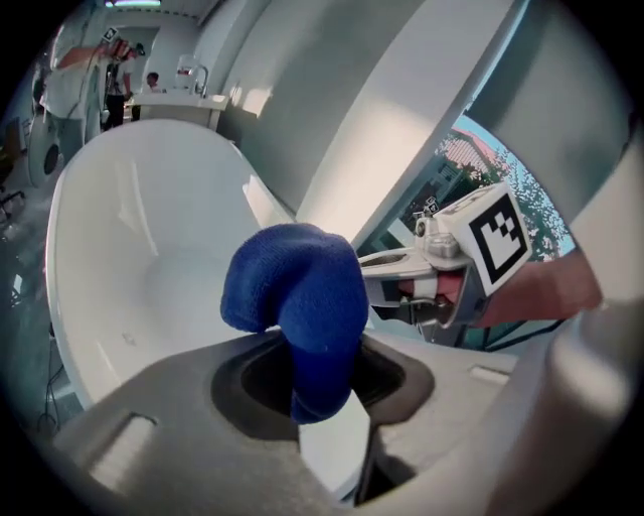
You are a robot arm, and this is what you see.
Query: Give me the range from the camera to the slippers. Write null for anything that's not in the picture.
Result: null
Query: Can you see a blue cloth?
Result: yes
